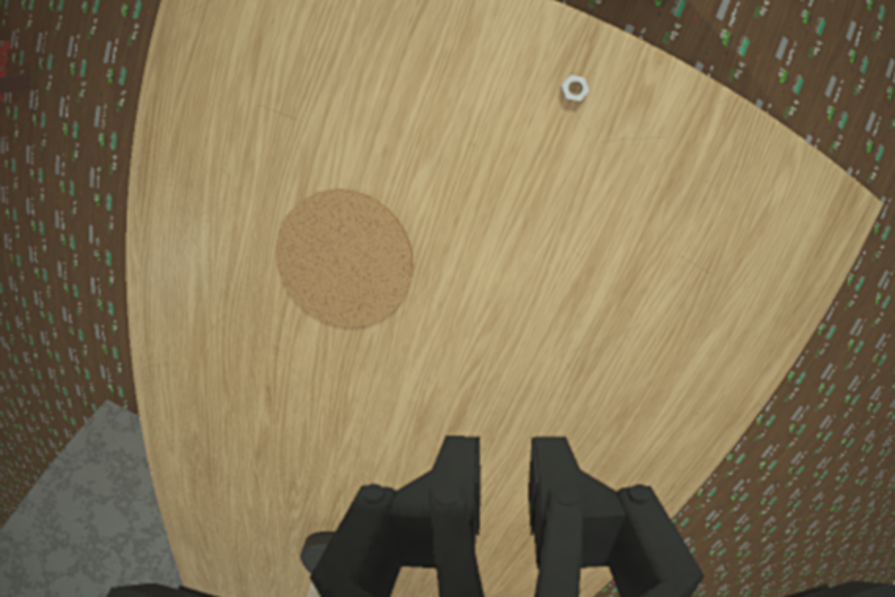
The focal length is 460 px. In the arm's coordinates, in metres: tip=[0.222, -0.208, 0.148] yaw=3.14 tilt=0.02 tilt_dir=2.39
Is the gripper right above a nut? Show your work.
Nut: at (583, 87)
Spot straight below the gripper: (496, 239)
Offset right in the image ≈ 0.045 m
Offset up in the image ≈ 0.089 m
Image right, in the arm's axes = (cos(yaw), sin(yaw)) = (cos(3.14), sin(3.14)) = (-1.000, 0.002)
Image up, in the arm's axes = (-sin(yaw), cos(yaw)) = (-0.002, -1.000)
Move = offset right × image right + offset up × image up = 0.045 × (-1.000, 0.002) + 0.089 × (-0.002, -1.000) = (-0.045, -0.089) m
New position = tip + move = (0.222, -0.208) + (-0.045, -0.089) = (0.177, -0.297) m
Distance to move = √((-0.045)² + (-0.089)²) = 0.100 m
Lined up (within 0.02 m)? 0.100 ≥ 0.02, so no
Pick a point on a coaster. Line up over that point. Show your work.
Coaster: at (344, 258)
Spot straight below the gripper: (496, 239)
Offset right in the image ≈ -0.092 m
Offset up in the image ≈ -0.010 m
Image right, in the arm's axes = (cos(yaw), sin(yaw)) = (cos(3.14), sin(3.14)) = (-1.000, 0.002)
Image up, in the arm's axes = (-sin(yaw), cos(yaw)) = (-0.002, -1.000)
Move = offset right × image right + offset up × image up = -0.092 × (-1.000, 0.002) + (-0.010) × (-0.002, -1.000) = (0.092, 0.010) m
New position = tip + move = (0.222, -0.208) + (0.092, 0.010) = (0.314, -0.198) m
Distance to move = √(0.092² + 0.010²) = 0.093 m
Already lined up (within 0.02 m)? 0.093 ≥ 0.02, so no
